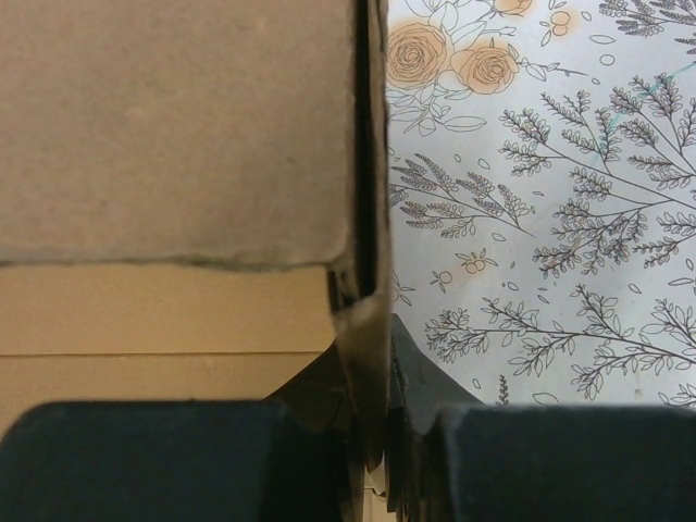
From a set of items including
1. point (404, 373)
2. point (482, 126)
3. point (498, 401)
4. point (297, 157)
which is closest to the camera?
point (297, 157)

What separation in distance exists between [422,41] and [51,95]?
0.219 metres

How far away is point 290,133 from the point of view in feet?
0.209

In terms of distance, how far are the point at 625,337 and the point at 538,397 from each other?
44mm

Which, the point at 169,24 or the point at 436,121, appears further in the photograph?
the point at 436,121

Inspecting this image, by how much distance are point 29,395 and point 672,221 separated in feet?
0.964

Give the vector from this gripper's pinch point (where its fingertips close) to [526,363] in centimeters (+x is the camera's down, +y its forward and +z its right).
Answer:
(2.5, 5.1, 6.9)

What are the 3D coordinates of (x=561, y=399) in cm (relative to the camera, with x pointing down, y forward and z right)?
(5.9, 19.3, 9.1)

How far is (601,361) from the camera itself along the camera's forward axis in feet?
0.625

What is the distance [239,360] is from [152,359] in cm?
4.0

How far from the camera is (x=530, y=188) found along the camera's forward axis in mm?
214

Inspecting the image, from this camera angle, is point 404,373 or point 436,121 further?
point 436,121

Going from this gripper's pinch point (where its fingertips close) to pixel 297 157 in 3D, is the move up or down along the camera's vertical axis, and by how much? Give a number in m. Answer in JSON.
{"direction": "up", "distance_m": 0.034}

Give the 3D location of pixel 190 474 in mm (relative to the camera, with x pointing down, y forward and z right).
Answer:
(14, 31, -10)

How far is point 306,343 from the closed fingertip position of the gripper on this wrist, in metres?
0.065

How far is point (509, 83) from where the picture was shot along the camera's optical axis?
227 mm

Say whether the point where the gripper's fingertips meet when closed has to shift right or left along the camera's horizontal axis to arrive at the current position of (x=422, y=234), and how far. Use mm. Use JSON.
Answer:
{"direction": "right", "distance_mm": 27}

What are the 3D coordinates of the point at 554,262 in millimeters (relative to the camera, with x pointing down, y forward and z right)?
(1, 204, 92)

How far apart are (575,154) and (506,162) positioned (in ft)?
0.103

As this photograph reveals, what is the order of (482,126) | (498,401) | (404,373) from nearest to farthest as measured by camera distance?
(404,373)
(498,401)
(482,126)

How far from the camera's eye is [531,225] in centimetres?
21.1

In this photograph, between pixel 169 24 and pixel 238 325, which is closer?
pixel 169 24

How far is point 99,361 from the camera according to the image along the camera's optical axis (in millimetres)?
220

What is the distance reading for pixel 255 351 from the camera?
214 millimetres

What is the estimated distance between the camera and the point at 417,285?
223 mm

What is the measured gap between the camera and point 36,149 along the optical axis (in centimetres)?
6.3

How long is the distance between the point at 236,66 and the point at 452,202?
0.562ft
